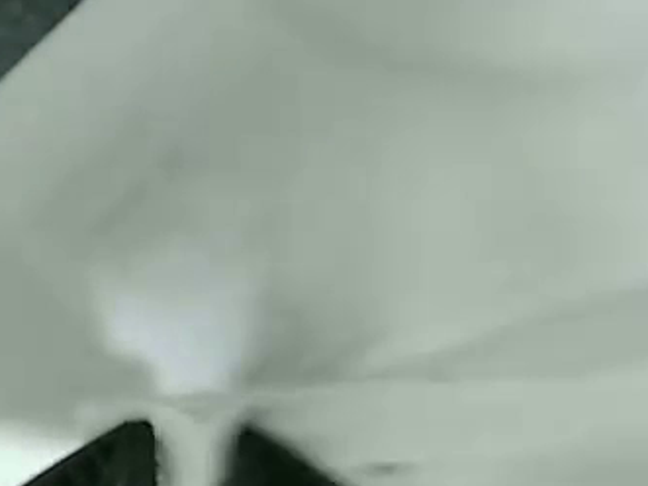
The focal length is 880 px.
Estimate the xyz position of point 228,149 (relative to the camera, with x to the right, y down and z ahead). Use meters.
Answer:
(-0.012, -0.011, 0.108)

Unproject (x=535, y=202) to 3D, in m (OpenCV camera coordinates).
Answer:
(0.027, -0.005, 0.119)

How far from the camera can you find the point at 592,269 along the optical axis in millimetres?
125

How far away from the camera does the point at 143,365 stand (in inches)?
4.57

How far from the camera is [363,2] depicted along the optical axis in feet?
0.339

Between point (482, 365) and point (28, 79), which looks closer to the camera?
point (28, 79)

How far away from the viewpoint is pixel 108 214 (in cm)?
10.8

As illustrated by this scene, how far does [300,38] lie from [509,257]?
0.041 m

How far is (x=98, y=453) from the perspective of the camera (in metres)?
0.114

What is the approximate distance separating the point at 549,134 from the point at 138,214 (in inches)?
2.04

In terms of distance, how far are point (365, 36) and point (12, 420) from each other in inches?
2.60

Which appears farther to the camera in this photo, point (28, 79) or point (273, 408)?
point (273, 408)

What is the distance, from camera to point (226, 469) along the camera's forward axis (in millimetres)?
120

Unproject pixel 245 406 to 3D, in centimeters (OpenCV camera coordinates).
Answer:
(-1.1, 2.3, 12.1)

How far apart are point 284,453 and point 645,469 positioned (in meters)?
0.059

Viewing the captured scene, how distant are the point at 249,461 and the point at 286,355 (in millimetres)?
15

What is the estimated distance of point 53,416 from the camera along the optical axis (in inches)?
4.47

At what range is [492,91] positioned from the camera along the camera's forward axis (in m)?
0.111

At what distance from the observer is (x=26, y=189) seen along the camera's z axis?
0.343 feet

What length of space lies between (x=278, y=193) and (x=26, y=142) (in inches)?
1.24
